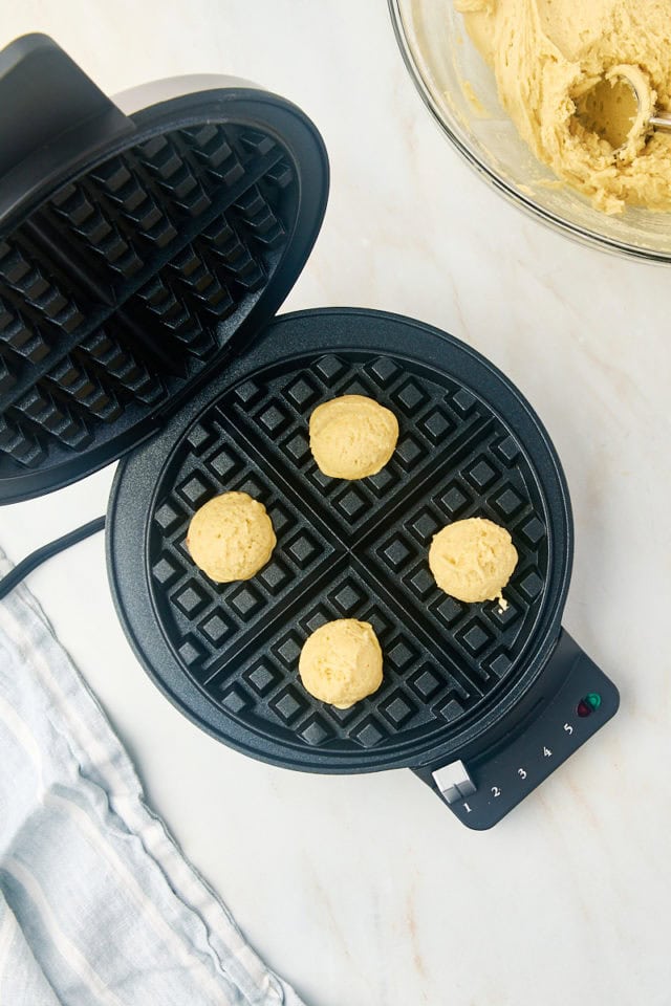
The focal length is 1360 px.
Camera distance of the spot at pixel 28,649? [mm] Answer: 667
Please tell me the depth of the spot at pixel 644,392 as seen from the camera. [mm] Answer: 665
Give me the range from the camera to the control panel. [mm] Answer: 627
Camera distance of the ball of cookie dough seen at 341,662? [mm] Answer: 575
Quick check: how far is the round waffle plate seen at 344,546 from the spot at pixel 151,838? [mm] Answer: 186
